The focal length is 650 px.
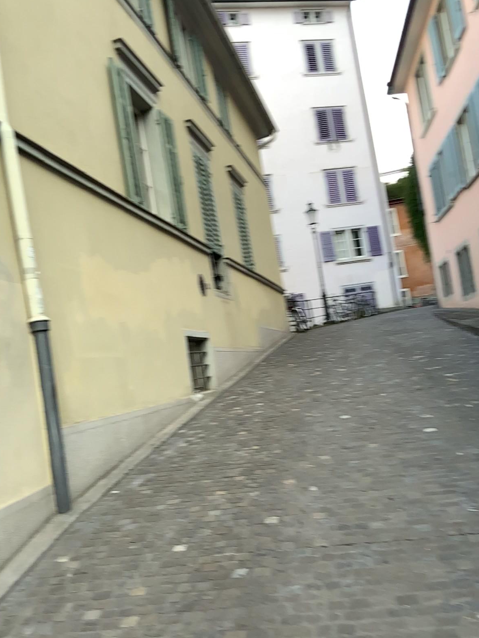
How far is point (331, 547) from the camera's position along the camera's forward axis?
3458mm

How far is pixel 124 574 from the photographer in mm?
3403

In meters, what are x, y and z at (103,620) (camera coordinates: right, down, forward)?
(-0.63, 1.39, 2.93)

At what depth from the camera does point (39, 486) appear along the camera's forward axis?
14.4 feet

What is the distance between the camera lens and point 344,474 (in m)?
4.68

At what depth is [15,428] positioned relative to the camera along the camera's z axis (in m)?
4.20

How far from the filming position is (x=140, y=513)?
14.3ft

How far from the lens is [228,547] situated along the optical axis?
361 centimetres

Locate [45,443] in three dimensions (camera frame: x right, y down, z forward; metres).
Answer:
(-1.41, 0.91, 4.65)

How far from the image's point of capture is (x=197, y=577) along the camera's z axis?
128 inches

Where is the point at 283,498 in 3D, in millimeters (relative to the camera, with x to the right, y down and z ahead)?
(294, 1212, 4327)

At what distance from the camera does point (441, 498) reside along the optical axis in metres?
3.97
